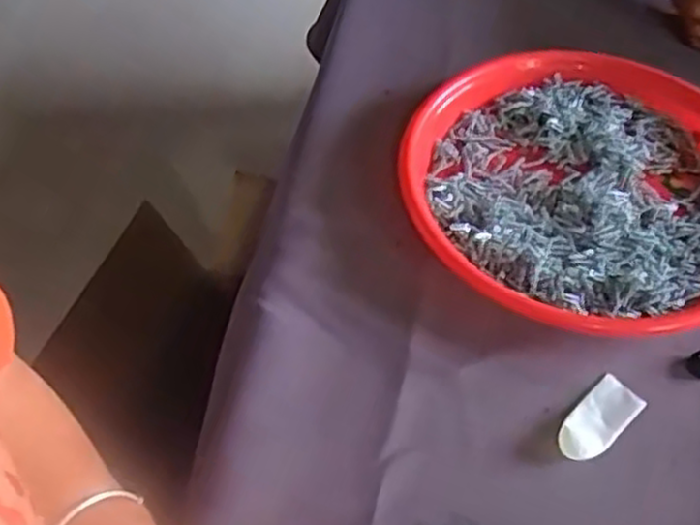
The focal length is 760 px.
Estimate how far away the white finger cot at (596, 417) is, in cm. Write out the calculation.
Edge pixels: (627, 387), (564, 457)
Physical size ≈ 5.1 cm
Apparent size = √((627 − 564)² + (457 − 387)²) = 94 px
Depth = focal length × physical size ÷ apparent size = 760 × 5.1 ÷ 94 = 41.2 cm
